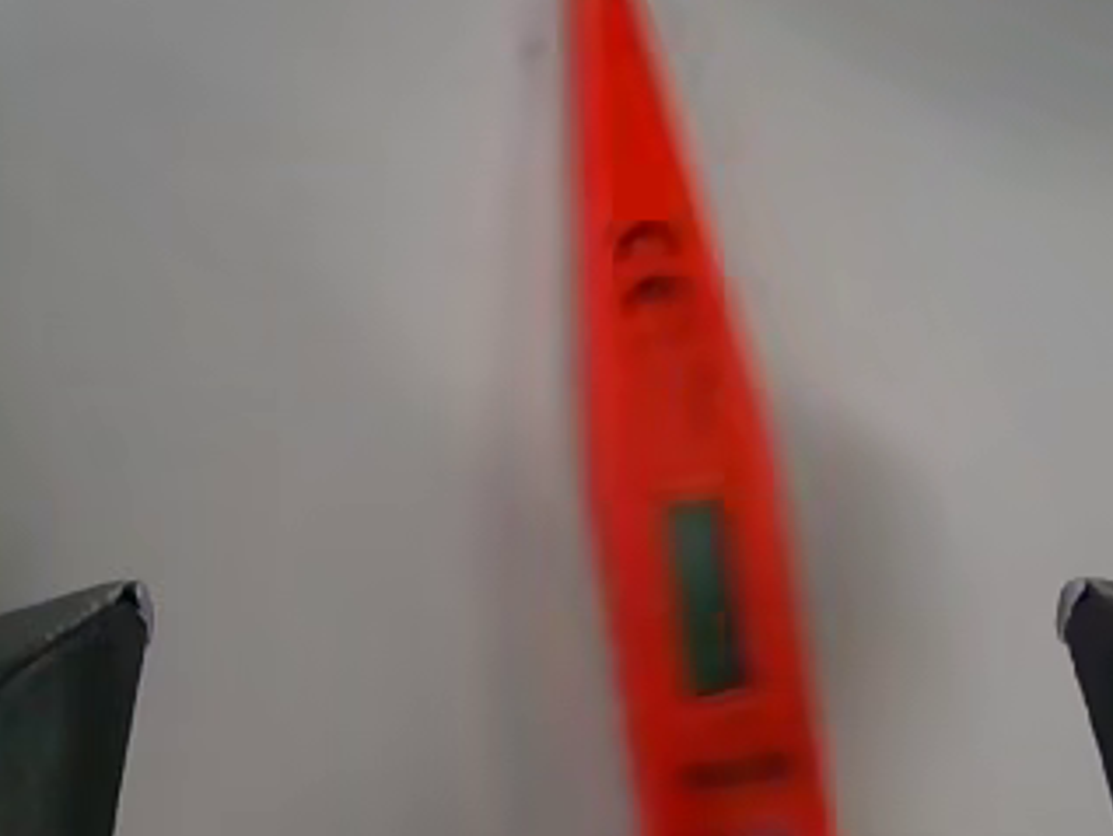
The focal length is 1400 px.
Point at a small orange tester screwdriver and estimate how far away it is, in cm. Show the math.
Position in the image: (698, 557)
Endpoints: (588, 457), (764, 428)
Span in pixels = √((764 − 588)² + (457 − 428)²) = 178 px
True span ≈ 1.6 cm
Depth = focal length × true span / span in pixels = 1400 × 1.6 / 178 = 12.6 cm
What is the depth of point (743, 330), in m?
0.131
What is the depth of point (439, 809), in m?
0.128
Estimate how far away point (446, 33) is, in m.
0.131
